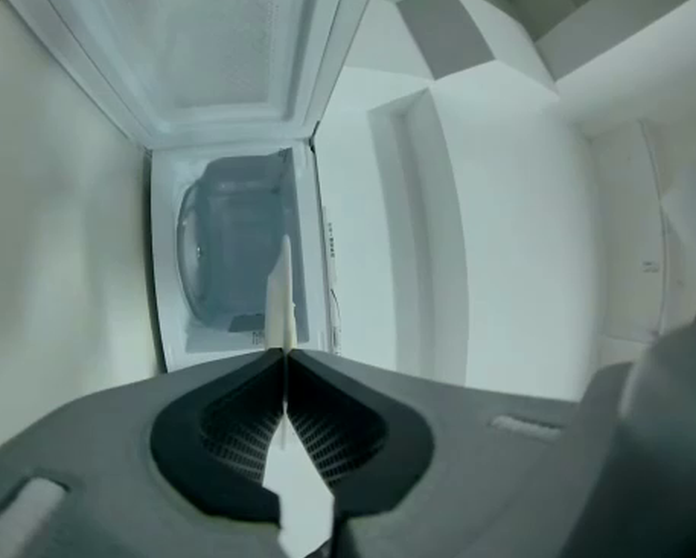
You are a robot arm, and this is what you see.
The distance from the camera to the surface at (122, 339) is 191 millimetres.
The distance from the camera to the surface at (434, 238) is 771 millimetres.
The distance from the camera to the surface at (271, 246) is 536 millimetres.
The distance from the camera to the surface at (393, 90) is 595 millimetres.
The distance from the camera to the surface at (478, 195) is 678 millimetres.
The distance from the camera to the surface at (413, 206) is 777 millimetres.
